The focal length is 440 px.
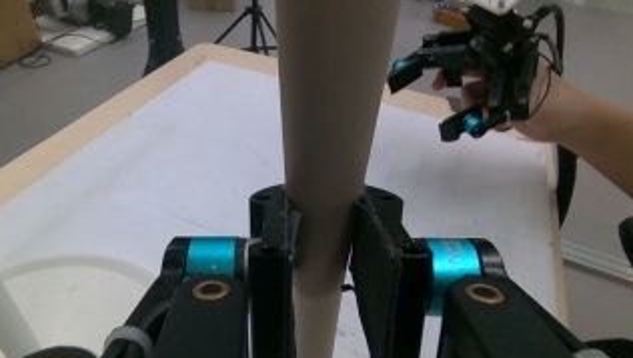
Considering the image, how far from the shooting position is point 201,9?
2.500 meters

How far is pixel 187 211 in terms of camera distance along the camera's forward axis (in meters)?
0.418

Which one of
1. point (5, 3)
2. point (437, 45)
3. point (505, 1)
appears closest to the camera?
point (505, 1)

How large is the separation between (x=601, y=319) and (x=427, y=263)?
4.600ft

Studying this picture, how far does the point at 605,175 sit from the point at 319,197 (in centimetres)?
48.3

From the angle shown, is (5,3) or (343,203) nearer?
(343,203)

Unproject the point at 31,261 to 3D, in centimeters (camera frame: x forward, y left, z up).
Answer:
(34.6, 24.3, -7.0)

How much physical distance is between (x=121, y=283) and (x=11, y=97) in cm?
175.8

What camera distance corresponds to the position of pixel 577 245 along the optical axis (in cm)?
138.7

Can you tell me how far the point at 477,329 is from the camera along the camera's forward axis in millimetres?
62

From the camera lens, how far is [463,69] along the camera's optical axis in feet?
1.488

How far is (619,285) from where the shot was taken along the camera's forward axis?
51.38 inches

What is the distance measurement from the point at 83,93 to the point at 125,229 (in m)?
1.627

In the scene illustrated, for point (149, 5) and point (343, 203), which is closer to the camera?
point (343, 203)

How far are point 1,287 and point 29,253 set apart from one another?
153mm

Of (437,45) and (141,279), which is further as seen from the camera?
(437,45)

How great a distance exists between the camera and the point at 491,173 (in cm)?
53.3

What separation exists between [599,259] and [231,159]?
1300 mm

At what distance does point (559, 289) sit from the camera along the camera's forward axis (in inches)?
15.84

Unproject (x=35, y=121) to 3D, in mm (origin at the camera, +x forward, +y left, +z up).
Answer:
(1552, 1055, 219)

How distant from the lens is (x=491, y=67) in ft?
1.370

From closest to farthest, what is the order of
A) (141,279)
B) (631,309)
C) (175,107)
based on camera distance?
(141,279) → (175,107) → (631,309)

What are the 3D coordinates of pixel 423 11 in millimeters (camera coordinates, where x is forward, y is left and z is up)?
(3051, -711, 1128)
